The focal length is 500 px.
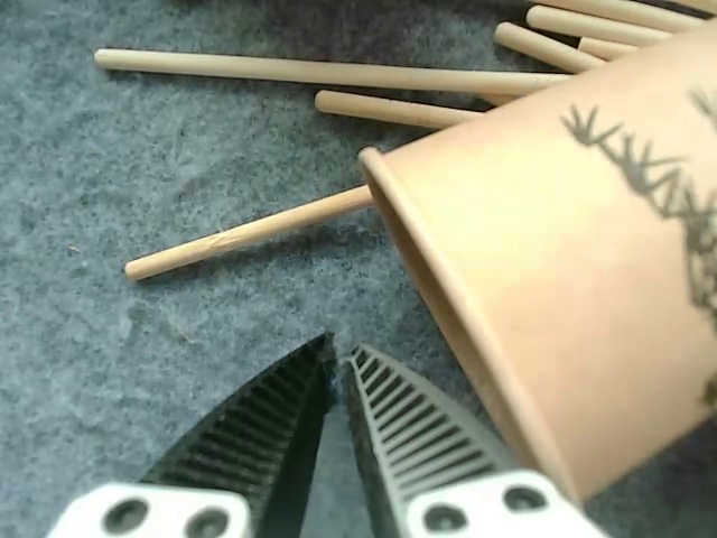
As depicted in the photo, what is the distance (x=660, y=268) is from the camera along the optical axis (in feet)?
0.210

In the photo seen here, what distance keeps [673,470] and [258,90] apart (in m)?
0.149

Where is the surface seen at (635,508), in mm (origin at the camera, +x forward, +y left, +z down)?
(126, -69, 60)

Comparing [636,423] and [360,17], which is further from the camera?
[360,17]

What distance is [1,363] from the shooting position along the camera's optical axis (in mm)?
146

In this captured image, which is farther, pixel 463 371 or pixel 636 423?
pixel 463 371

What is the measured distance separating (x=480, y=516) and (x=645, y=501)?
8.5 cm

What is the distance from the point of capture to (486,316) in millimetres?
63

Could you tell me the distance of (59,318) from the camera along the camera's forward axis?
146 millimetres

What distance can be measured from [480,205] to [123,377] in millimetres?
117

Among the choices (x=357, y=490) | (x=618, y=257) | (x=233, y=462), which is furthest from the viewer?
(x=357, y=490)

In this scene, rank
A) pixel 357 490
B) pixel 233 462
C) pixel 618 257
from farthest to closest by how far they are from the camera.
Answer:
pixel 357 490 → pixel 233 462 → pixel 618 257

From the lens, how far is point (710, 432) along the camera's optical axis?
12.6cm

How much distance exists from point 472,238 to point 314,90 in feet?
0.314

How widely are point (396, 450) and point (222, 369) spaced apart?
68 millimetres

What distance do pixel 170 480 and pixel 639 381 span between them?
71 mm

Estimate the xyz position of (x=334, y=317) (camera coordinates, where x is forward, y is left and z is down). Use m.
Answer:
(0.138, 0.006, 0.013)

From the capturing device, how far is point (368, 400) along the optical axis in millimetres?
102

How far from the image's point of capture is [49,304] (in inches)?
5.77

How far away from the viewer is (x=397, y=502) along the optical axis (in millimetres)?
75

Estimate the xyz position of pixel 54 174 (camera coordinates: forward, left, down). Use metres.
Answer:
(0.151, 0.090, -0.028)

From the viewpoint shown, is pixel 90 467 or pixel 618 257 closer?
pixel 618 257

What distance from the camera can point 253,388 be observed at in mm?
108
